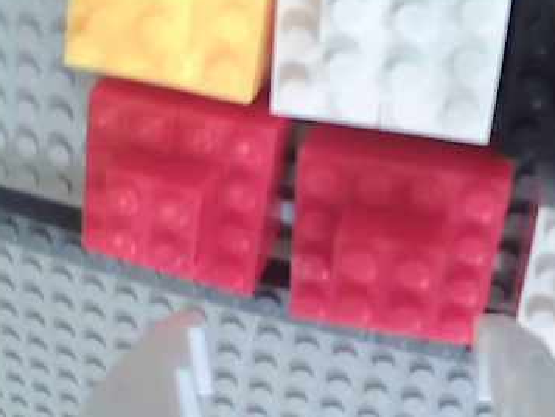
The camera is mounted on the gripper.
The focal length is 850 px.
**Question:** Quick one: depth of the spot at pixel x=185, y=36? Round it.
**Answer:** 0.11 meters

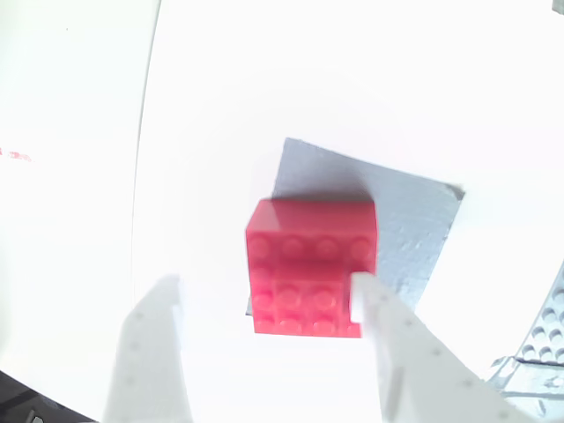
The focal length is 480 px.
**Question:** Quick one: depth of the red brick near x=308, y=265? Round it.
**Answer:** 0.12 meters

